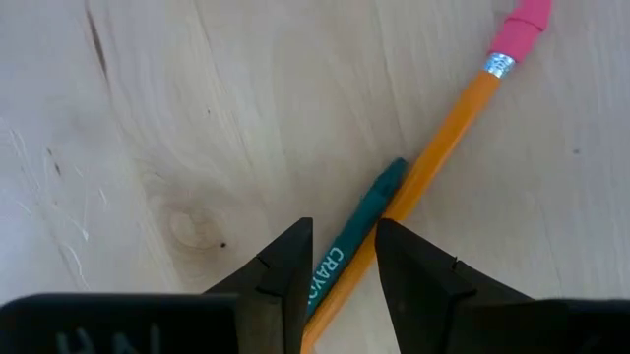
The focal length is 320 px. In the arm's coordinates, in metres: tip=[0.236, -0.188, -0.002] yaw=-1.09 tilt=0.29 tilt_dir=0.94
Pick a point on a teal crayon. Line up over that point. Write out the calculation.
Teal crayon: at (354, 241)
Where the gripper would land: (347, 233)
Error right in the image ≈ 0.002 m
Error up in the image ≈ -0.002 m
Image right, in the arm's axes = (cos(yaw), sin(yaw)) = (cos(-1.09), sin(-1.09)) = (0.462, -0.887)
Image up, in the arm's axes = (-sin(yaw), cos(yaw)) = (0.887, 0.462)
Move = error right × image right + error up × image up = 0.002 × (0.462, -0.887) + (-0.002) × (0.887, 0.462) = (-0.001, -0.003) m
New position = tip + move = (0.236, -0.188) + (-0.001, -0.003) = (0.235, -0.191) m
Distance to move = √((-0.001)² + (-0.003)²) = 0.003 m
Lined up to begin with (within 0.02 m)? 0.003 < 0.02, so yes
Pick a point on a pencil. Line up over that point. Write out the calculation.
Pencil: at (433, 167)
Where the gripper would land: (347, 233)
Error right in the image ≈ 0.028 m
Error up in the image ≈ 0.024 m
Image right, in the arm's axes = (cos(yaw), sin(yaw)) = (cos(-1.09), sin(-1.09)) = (0.462, -0.887)
Image up, in the arm's axes = (-sin(yaw), cos(yaw)) = (0.887, 0.462)
Move = error right × image right + error up × image up = 0.028 × (0.462, -0.887) + 0.024 × (0.887, 0.462) = (0.034, -0.014) m
New position = tip + move = (0.236, -0.188) + (0.034, -0.014) = (0.270, -0.202) m
Distance to move = √(0.034² + (-0.014)²) = 0.037 m
Lined up to begin with (within 0.02 m)? 0.037 ≥ 0.02, so no
